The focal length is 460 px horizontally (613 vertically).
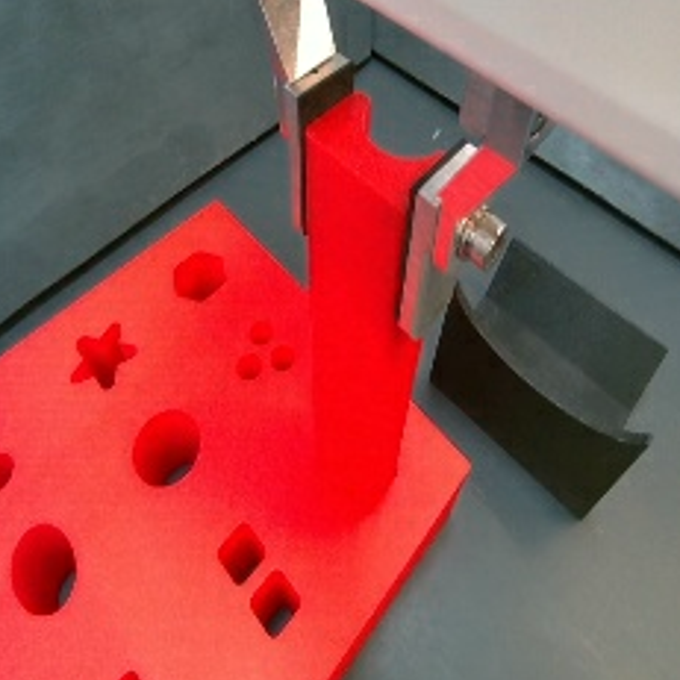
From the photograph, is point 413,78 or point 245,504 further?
point 413,78

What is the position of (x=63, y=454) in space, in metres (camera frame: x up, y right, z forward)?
(-0.045, -0.145, 0.238)

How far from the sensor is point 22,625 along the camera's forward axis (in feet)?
0.65

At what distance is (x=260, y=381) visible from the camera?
0.867 feet

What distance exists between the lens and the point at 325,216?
14.1cm

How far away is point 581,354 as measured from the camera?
0.33 m

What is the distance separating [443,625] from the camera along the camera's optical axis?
0.827 ft

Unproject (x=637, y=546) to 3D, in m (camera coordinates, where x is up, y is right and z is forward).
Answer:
(-0.094, 0.181, 0.277)

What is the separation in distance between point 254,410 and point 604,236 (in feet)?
1.10

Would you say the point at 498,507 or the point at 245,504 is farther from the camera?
the point at 498,507

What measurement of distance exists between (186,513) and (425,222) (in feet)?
0.56

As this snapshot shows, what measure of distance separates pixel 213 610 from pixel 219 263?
0.17 m

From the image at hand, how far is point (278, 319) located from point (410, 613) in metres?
0.15

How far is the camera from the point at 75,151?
35.4 centimetres

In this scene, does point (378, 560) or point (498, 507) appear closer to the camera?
point (378, 560)

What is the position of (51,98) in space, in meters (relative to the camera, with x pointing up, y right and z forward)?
(0.136, -0.216, 0.342)

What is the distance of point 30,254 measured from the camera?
1.108ft

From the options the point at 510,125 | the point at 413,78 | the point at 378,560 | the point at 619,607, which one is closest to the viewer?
the point at 510,125

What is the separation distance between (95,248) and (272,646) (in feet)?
0.92

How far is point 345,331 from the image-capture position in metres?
0.16

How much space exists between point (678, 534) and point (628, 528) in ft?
0.10

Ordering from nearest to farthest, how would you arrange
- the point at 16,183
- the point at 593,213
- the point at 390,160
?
the point at 390,160 < the point at 16,183 < the point at 593,213

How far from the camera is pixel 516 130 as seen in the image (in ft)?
0.31
